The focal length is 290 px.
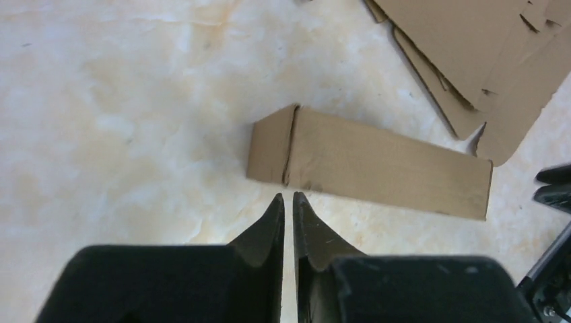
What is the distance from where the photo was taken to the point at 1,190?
19.4 cm

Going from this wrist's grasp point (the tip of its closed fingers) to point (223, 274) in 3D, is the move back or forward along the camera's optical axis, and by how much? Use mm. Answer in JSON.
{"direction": "back", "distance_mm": 115}

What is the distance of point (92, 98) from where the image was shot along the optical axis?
0.214 meters

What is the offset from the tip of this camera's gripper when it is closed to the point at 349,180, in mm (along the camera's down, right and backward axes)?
(-7, 37, -34)

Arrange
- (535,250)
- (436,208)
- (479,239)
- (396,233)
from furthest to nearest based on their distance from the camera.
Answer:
(535,250), (479,239), (396,233), (436,208)

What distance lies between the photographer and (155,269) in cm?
3.3

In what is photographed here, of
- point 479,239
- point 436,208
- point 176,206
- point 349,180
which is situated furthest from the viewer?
point 479,239

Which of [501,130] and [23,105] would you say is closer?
[23,105]

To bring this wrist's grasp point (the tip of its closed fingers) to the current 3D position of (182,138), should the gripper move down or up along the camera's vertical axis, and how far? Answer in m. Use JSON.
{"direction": "up", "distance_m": 0.038}

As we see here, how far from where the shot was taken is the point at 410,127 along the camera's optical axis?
1.069ft

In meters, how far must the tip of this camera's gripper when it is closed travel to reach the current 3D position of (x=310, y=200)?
0.132

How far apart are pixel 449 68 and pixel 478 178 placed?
0.163 meters

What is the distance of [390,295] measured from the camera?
3.1 cm

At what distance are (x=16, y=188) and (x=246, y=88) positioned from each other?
0.181 m

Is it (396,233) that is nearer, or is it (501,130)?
(396,233)

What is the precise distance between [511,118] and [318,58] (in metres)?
0.289

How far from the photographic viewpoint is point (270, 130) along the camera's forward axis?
0.691ft

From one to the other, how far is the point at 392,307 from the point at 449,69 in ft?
1.211

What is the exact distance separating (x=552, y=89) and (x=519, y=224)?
0.663 ft

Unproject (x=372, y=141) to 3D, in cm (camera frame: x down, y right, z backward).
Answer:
(-1.3, 5.4, -19.0)

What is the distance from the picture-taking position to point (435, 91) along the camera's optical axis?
0.331 meters

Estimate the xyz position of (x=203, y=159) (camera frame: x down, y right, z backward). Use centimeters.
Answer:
(-0.1, -7.3, -24.3)

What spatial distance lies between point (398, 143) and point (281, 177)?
86mm

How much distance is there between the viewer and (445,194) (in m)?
0.215

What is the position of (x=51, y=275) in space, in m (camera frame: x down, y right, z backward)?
(0.081, -0.169, -0.203)

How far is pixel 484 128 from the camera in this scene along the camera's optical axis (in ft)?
1.201

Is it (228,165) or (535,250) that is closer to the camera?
(228,165)
